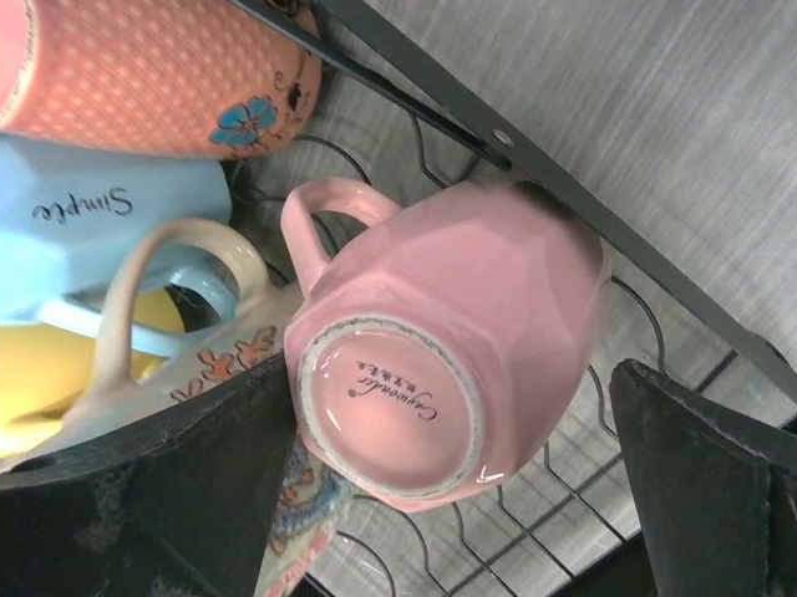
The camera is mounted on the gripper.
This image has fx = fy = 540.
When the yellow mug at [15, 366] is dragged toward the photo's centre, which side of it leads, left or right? Right
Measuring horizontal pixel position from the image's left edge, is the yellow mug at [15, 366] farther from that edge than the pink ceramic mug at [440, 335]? No
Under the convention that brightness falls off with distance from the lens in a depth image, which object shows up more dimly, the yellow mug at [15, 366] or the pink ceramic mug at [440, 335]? The yellow mug
